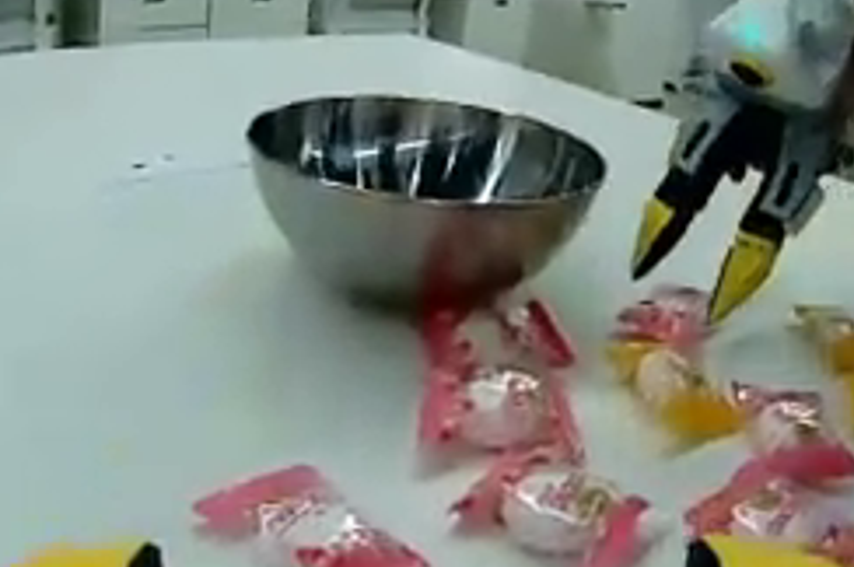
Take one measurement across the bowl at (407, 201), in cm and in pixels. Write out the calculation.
Real span ≈ 16.1 cm
Edge pixels: (264, 201), (593, 201)
Apparent span = 593 − 264 = 329 px
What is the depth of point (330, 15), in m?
2.81
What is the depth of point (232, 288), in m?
0.41
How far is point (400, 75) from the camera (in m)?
1.04
